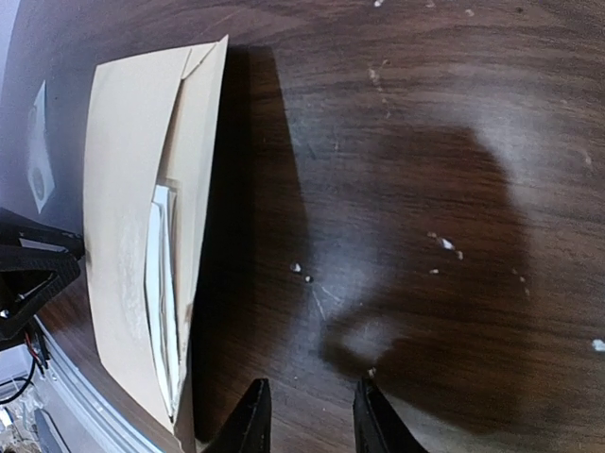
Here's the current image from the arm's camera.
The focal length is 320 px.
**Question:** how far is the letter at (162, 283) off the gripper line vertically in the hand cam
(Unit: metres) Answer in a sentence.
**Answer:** Viewed through the wrist-mounted camera, the letter at (162, 283) is displaced vertically from the gripper's boresight by 0.008 m up.

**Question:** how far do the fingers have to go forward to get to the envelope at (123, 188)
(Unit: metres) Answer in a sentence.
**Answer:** The envelope at (123, 188) lies ahead of the gripper tips, along the gripper axis, by 0.075 m.

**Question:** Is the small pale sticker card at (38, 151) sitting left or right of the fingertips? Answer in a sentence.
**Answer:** In the photo, the small pale sticker card at (38, 151) is found to the left of the gripper.

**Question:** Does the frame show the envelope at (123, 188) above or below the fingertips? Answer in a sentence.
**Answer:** The envelope at (123, 188) appears above the fingertips in the frame.

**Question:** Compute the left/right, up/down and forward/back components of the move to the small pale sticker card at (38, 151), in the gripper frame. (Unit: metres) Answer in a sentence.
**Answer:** In the tool frame, the offset from the fingertips to the small pale sticker card at (38, 151) is 0.254 m left, 0.061 m up and 0.167 m forward.

